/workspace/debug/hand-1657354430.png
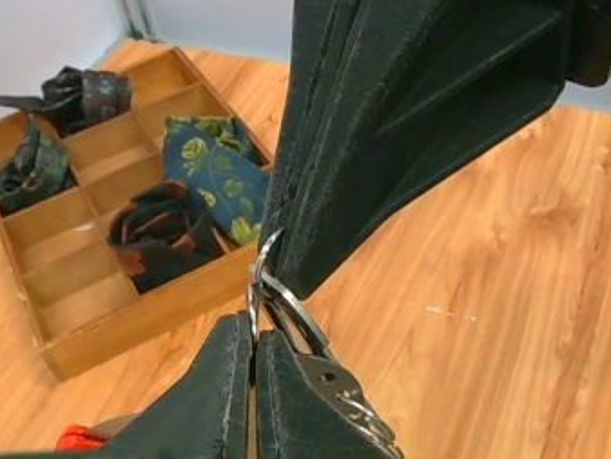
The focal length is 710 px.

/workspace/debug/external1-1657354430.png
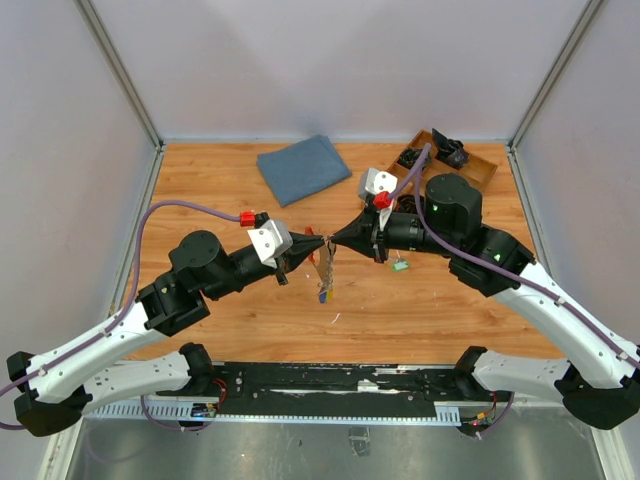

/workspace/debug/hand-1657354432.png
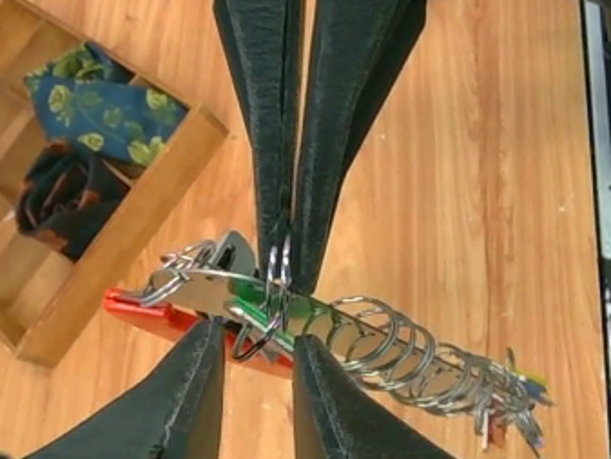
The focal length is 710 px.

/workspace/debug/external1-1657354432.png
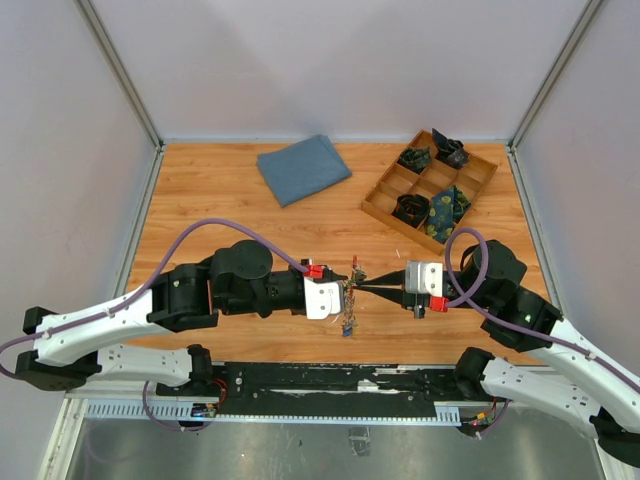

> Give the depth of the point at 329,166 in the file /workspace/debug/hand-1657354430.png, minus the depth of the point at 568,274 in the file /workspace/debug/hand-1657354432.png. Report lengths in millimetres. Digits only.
-327
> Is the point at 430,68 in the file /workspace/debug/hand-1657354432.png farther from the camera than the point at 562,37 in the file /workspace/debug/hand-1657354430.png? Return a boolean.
true
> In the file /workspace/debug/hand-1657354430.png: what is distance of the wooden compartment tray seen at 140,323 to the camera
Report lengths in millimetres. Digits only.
583
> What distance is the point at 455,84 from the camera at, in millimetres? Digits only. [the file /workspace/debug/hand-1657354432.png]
552
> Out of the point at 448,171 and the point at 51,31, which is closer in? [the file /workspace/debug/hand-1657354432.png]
point at 448,171
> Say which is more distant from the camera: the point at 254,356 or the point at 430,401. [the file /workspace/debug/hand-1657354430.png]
point at 430,401
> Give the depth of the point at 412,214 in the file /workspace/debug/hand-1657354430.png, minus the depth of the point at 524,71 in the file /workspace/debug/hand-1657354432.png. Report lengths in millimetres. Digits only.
132
